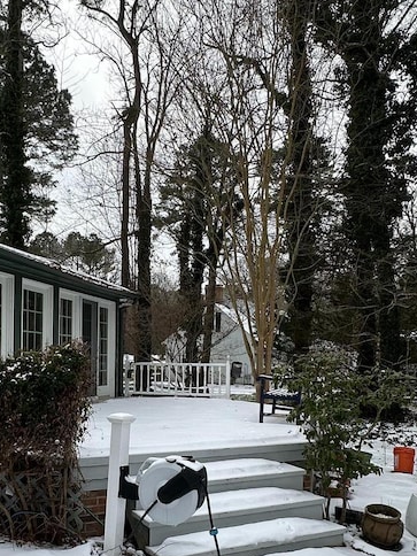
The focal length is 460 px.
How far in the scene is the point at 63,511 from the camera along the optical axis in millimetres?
3219

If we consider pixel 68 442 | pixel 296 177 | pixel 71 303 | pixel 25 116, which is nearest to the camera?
pixel 68 442

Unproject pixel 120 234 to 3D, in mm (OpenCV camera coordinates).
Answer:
(-2626, -1180, 13818)

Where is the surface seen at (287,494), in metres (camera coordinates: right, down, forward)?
(0.73, 1.99, 4.03)

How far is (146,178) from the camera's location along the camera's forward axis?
13.2 metres

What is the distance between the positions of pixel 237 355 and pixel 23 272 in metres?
23.0

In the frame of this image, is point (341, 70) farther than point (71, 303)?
Yes

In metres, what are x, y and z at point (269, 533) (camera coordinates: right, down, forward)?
(0.49, 2.03, 3.44)

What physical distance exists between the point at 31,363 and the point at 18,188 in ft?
25.8

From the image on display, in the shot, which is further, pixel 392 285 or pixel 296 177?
pixel 392 285

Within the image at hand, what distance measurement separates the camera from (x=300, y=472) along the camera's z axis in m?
4.39

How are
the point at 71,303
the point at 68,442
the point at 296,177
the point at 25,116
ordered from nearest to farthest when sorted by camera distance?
1. the point at 68,442
2. the point at 71,303
3. the point at 296,177
4. the point at 25,116

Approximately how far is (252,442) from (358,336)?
7.65 metres

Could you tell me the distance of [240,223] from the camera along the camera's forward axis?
1065cm

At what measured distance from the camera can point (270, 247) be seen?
396 inches

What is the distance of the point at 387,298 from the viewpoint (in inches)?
479

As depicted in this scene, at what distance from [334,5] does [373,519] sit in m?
10.6

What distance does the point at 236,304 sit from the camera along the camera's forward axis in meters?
9.82

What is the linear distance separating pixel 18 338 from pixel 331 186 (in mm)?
7948

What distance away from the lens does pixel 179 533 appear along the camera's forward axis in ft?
10.7

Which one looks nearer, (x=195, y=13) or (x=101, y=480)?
(x=101, y=480)

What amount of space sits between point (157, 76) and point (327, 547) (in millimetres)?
12315

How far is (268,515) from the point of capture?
12.1 feet
